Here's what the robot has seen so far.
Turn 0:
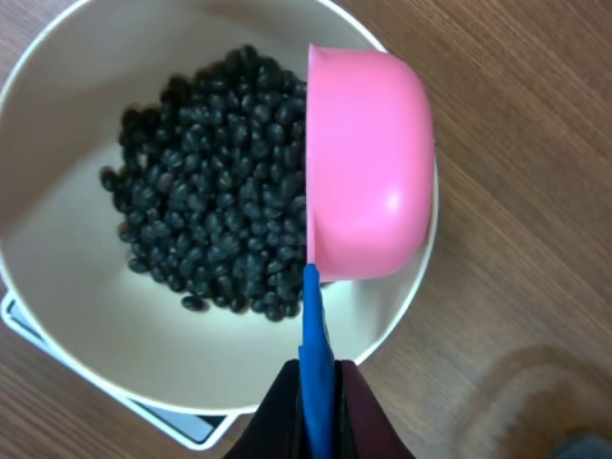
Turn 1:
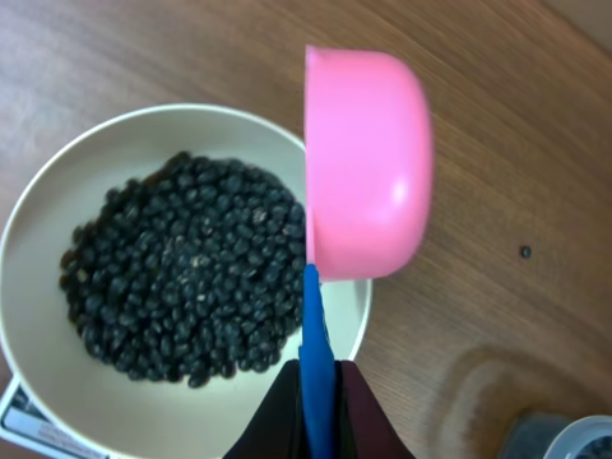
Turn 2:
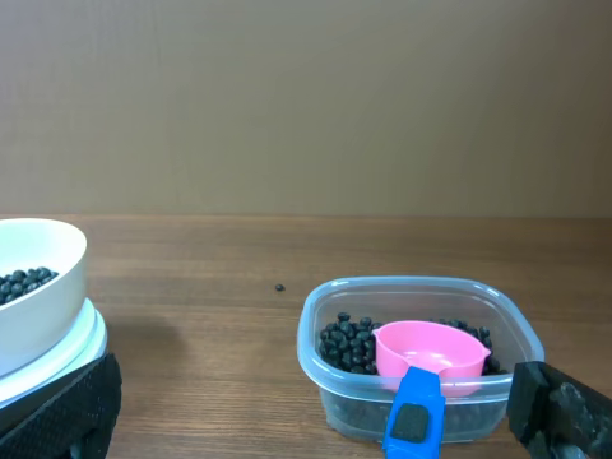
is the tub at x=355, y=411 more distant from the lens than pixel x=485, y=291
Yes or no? no
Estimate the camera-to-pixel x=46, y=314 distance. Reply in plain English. 29.1 cm.
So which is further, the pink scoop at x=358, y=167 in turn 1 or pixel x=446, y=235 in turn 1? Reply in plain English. Pixel x=446, y=235 in turn 1 is farther.
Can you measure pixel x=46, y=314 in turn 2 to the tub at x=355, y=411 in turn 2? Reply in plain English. roughly 22.0 cm
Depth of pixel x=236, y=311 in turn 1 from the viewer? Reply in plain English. It's roughly 24.3 cm from the lens.
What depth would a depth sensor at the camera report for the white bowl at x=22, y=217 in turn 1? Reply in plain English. The white bowl at x=22, y=217 in turn 1 sits about 18.2 cm away.
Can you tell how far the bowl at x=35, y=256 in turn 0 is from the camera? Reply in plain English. Its depth is about 16.9 cm.
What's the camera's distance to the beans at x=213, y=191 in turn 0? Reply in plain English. 19.9 cm from the camera.
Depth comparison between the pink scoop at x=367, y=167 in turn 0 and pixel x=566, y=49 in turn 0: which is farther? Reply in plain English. It would be pixel x=566, y=49 in turn 0.
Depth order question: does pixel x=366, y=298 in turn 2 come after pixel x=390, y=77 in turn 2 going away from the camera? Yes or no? no
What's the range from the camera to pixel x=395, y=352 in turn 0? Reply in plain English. Pixel x=395, y=352 in turn 0 sits about 27.0 cm away.
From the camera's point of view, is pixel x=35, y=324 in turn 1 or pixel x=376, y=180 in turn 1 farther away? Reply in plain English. Pixel x=35, y=324 in turn 1 is further.
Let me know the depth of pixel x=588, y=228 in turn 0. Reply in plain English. Close to 26.2 cm.
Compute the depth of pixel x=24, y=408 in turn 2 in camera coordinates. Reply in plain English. 6.9 cm, roughly.
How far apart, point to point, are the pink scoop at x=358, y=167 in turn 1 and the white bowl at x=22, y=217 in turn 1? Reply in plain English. Straight line: 15.2 cm.
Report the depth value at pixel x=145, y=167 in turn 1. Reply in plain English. About 23.3 cm from the camera.
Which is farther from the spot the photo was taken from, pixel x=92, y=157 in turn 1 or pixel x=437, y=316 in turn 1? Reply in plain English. I'd go with pixel x=437, y=316 in turn 1.
